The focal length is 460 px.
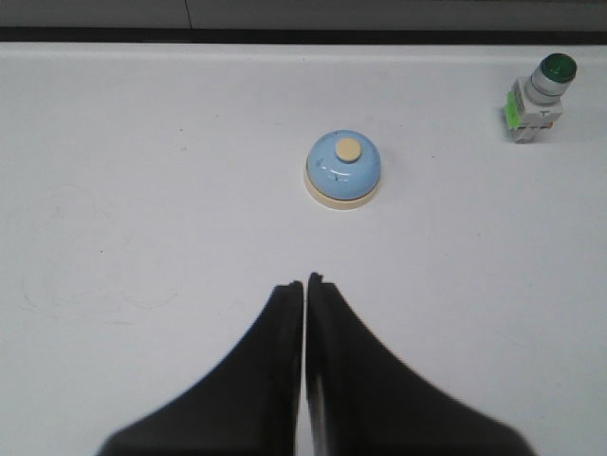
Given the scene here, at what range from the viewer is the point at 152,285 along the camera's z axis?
0.34m

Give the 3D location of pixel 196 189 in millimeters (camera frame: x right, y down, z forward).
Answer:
(-87, -14, 376)

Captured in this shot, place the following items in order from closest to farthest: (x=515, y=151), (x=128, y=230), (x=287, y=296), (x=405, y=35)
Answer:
1. (x=287, y=296)
2. (x=128, y=230)
3. (x=515, y=151)
4. (x=405, y=35)

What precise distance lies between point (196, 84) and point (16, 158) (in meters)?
0.16

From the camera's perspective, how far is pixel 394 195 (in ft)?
1.26

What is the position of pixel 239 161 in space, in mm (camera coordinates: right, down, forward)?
(-54, -38, 389)

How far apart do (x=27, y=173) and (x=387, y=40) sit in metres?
0.34

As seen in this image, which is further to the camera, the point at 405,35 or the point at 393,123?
the point at 405,35

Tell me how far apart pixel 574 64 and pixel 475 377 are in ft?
0.78

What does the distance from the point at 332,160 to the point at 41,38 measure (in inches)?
11.80

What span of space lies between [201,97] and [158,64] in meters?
0.05

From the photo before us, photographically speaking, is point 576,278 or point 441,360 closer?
point 441,360

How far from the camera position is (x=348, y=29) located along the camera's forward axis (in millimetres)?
448

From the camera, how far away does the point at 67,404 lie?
0.31 m

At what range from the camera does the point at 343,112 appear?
0.42m

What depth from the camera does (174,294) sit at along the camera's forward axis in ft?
1.12

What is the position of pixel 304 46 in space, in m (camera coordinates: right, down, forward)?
(0.001, -0.154, 0.447)

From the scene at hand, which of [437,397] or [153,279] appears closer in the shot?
[437,397]

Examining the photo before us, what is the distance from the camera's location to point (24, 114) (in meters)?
0.40

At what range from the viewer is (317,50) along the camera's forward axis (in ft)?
1.46

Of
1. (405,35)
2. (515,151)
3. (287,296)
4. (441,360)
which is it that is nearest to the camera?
(287,296)

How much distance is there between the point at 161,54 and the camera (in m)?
0.43

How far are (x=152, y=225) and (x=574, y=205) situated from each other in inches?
13.45
